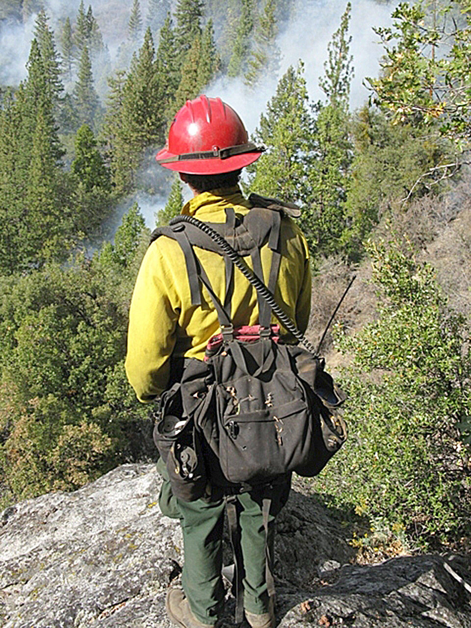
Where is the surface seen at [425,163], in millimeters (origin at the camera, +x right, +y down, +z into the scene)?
(8520, -6743, 27719)

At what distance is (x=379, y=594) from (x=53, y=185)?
1736 inches

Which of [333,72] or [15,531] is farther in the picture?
[333,72]

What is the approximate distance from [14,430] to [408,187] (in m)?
19.0

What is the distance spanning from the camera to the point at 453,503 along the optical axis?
5918 mm

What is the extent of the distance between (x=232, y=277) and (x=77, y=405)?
63.1 ft

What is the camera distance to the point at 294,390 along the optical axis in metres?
2.75

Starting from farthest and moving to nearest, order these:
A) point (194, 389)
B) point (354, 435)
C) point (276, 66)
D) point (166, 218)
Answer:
point (276, 66) > point (166, 218) > point (354, 435) > point (194, 389)

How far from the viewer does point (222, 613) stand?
3354 millimetres

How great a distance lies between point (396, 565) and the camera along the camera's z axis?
4.25 metres

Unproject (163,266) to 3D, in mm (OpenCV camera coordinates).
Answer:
(-321, -214, 2758)

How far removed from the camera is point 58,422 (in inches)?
783

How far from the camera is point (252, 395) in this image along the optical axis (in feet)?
8.94

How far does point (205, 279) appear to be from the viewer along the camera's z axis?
277 cm

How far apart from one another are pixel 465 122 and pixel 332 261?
21.1 m

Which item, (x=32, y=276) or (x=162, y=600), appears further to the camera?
(x=32, y=276)

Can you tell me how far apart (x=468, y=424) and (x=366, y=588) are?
2.22 meters

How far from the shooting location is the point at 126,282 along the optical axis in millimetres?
27141

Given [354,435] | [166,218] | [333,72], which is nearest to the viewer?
[354,435]

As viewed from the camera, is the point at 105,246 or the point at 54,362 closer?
the point at 54,362

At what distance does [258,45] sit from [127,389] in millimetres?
56650

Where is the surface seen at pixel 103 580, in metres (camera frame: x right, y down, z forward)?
(-0.88, 1.77, 4.11)

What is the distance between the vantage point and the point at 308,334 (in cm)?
2375
